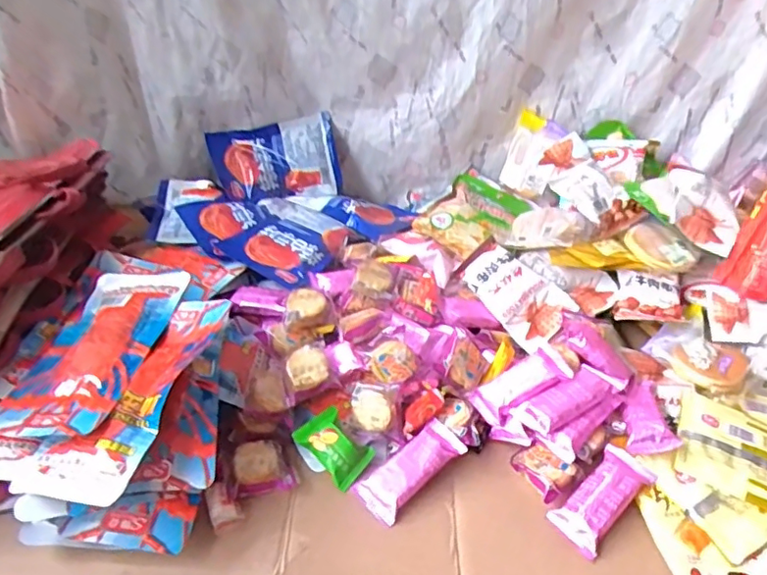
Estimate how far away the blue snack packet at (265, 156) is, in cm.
78.3
